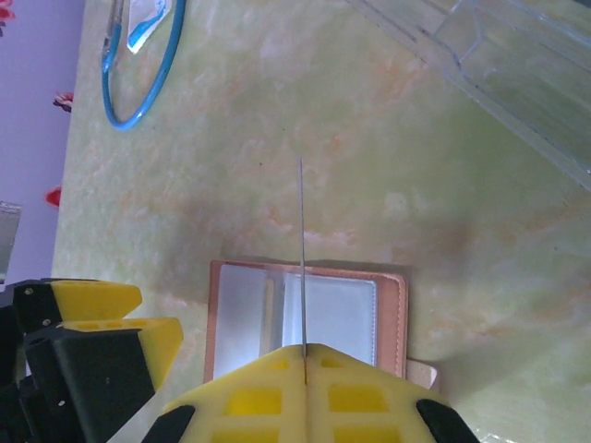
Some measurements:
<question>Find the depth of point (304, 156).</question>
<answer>234 mm</answer>
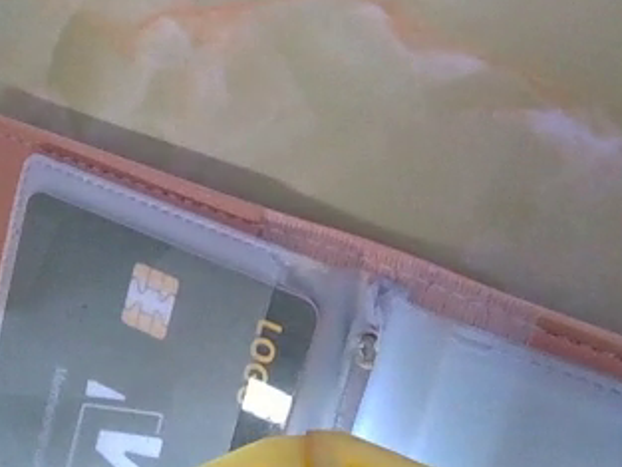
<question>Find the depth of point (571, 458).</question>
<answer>115 mm</answer>
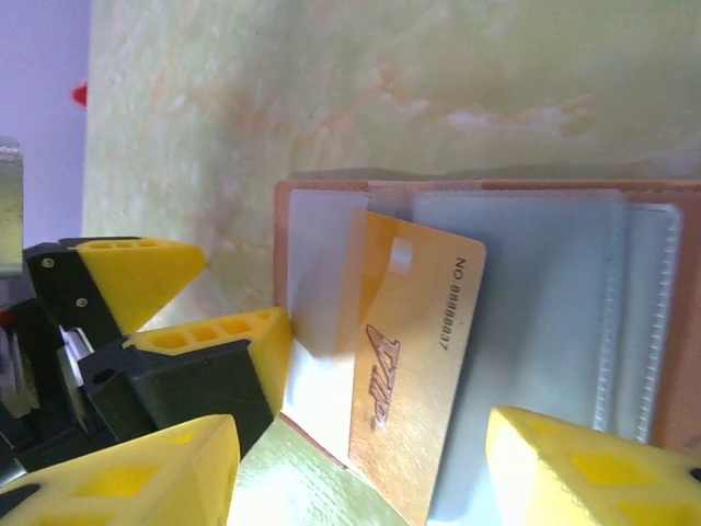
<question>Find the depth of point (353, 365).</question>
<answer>151 mm</answer>
